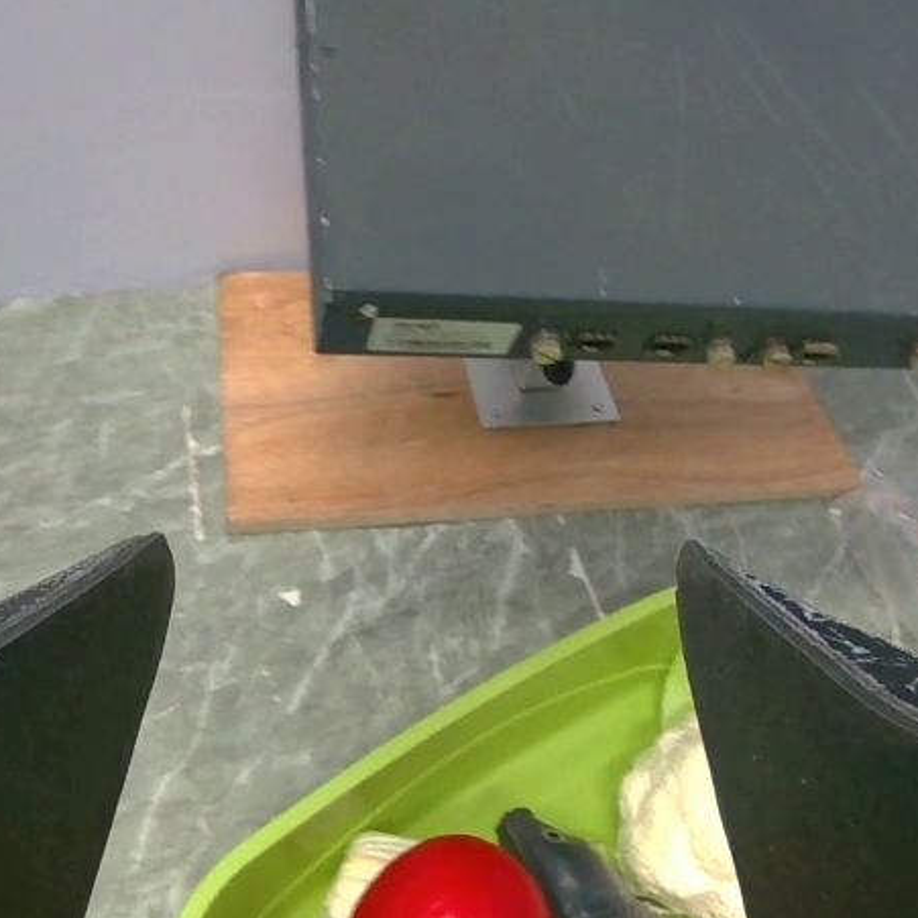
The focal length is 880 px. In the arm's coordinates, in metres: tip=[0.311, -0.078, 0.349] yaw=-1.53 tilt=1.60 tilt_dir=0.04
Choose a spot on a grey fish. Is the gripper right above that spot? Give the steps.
Grey fish: at (595, 888)
Spot straight below the gripper: below the picture
Error right in the picture ≈ 0.105 m
Error up in the picture ≈ 0.017 m
Picture right, in the arm's axes = (cos(yaw), sin(yaw)) = (cos(-1.53), sin(-1.53)) = (0.041, -0.999)
Picture up, in the arm's axes = (-sin(yaw), cos(yaw)) = (0.999, 0.041)
Move = error right × picture right + error up × picture up = 0.105 × (0.041, -0.999) + 0.017 × (0.999, 0.041) = (0.021, -0.104) m
Goal = tip + move = (0.311, -0.078) + (0.021, -0.104) = (0.332, -0.182) m
Length of the move = √(0.021² + (-0.104)²) = 0.106 m
Lined up (within 0.02 m)? 0.106 ≥ 0.02, so no
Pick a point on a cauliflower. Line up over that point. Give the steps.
Cauliflower: at (678, 870)
Spot straight below the gripper: below the picture
Error right in the picture ≈ 0.150 m
Error up in the picture ≈ 0.032 m
Picture right, in the arm's axes = (cos(yaw), sin(yaw)) = (cos(-1.53), sin(-1.53)) = (0.041, -0.999)
Picture up, in the arm's axes = (-sin(yaw), cos(yaw)) = (0.999, 0.041)
Move = error right × picture right + error up × picture up = 0.150 × (0.041, -0.999) + 0.032 × (0.999, 0.041) = (0.038, -0.149) m
Goal = tip + move = (0.311, -0.078) + (0.038, -0.149) = (0.349, -0.227) m
Length of the move = √(0.038² + (-0.149)²) = 0.154 m
Lined up already (within 0.02 m)? 0.154 ≥ 0.02, so no
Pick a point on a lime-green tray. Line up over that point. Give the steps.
Lime-green tray: at (534, 746)
Spot straight below the gripper: below the picture
Error right in the picture ≈ 0.101 m
Error up in the picture ≈ 0.108 m
Picture right, in the arm's axes = (cos(yaw), sin(yaw)) = (cos(-1.53), sin(-1.53)) = (0.041, -0.999)
Picture up, in the arm's axes = (-sin(yaw), cos(yaw)) = (0.999, 0.041)
Move = error right × picture right + error up × picture up = 0.101 × (0.041, -0.999) + 0.108 × (0.999, 0.041) = (0.112, -0.096) m
Goal = tip + move = (0.311, -0.078) + (0.112, -0.096) = (0.423, -0.174) m
Length of the move = √(0.112² + (-0.096)²) = 0.148 m
Lined up already (within 0.02 m)? 0.148 ≥ 0.02, so no
